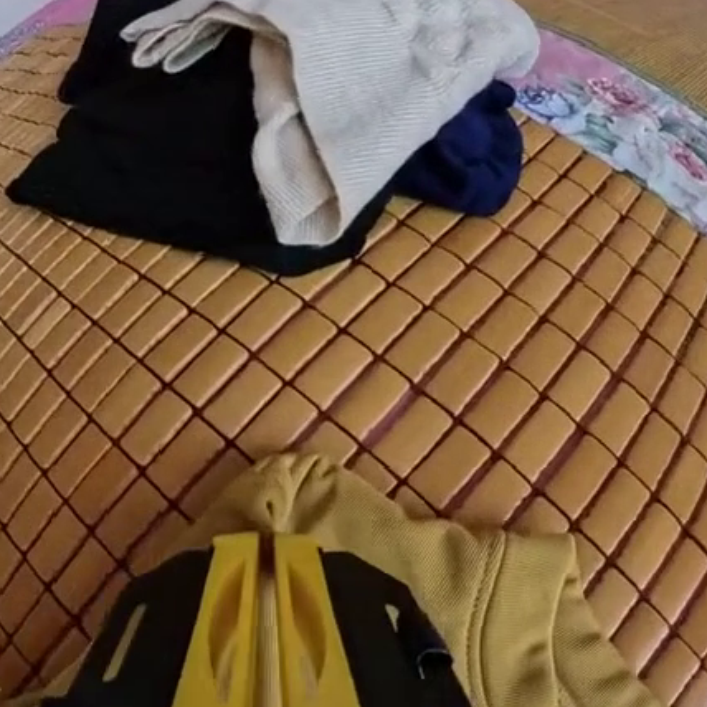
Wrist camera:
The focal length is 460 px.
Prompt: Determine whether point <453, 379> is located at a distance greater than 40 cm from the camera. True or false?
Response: False

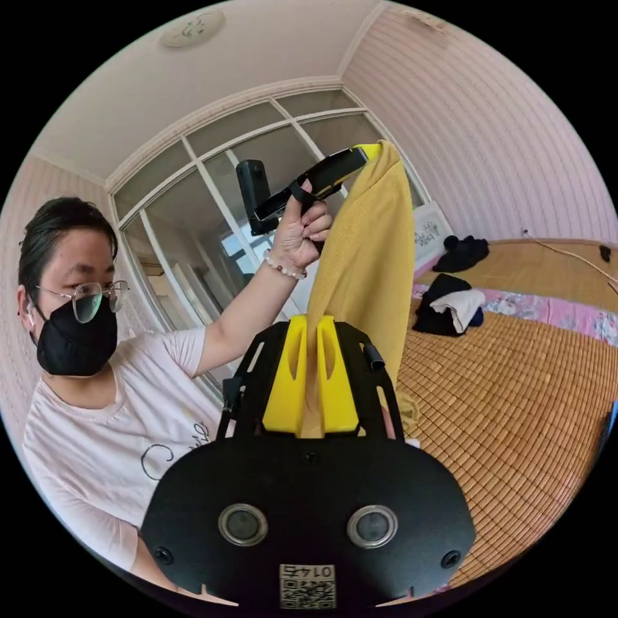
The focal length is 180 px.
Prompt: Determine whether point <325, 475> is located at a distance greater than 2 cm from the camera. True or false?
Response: True

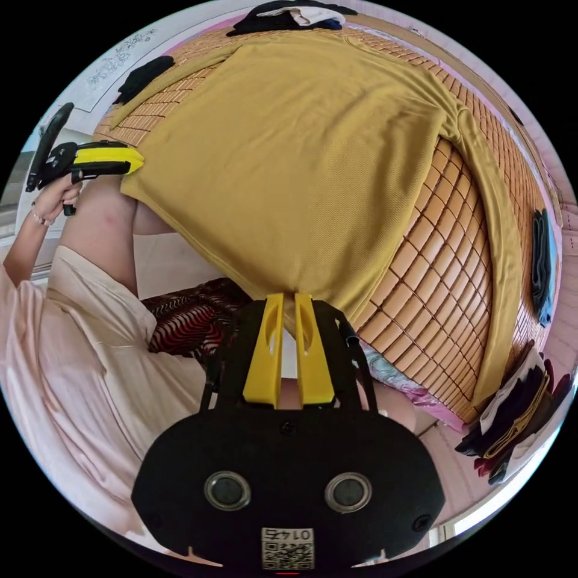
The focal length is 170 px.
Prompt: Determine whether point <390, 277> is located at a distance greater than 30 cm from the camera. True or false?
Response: False

